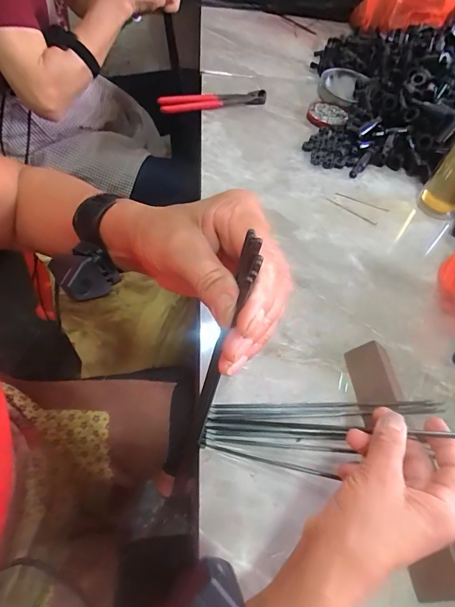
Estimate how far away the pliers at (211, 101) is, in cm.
70.3
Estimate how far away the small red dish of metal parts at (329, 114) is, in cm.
71.3
